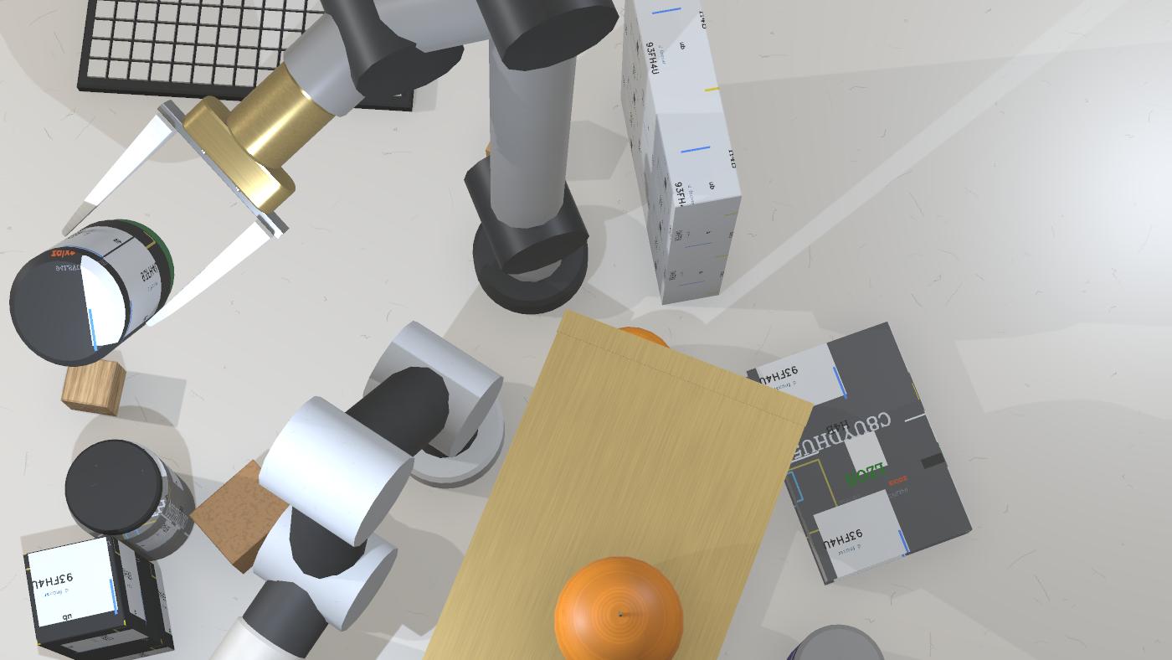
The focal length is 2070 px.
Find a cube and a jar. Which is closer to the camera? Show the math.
Cube: at (95, 388), depth ≈ 175.7 cm
Jar: at (91, 291), depth ≈ 139.1 cm
Comparison: 139.1 < 175.7
Closer to the camera: jar
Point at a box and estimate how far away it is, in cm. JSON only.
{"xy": [679, 146], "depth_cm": 155.5}
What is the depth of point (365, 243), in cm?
183.1
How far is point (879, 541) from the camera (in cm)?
173.9
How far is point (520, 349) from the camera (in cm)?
180.7
